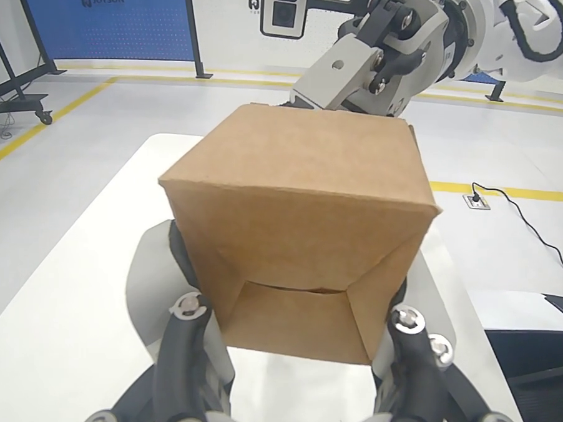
Q: Out of the carton at (293, 209) and the blue fence panel at (101, 2), which is the smaller object in actual size?
A: carton
Q: Does the blue fence panel at (101, 2) appear to the left or to the right of the carton at (293, 209) in the frame?
A: left
Q: Answer right or left: where is the blue fence panel at (101, 2) relative to the white panel at (225, 34) in the photo?
A: left
Q: Is the blue fence panel at (101, 2) supposed to come closer to the camera or go farther from the camera to get to the carton at (293, 209)?
A: closer
Q: The white panel at (225, 34) doesn't move. Which direction in the frame, up or down, does the carton at (293, 209) have to travel to reach it?
A: up
Q: From where the camera sits, is the carton at (293, 209) closer or farther than the white panel at (225, 34)?
A: closer
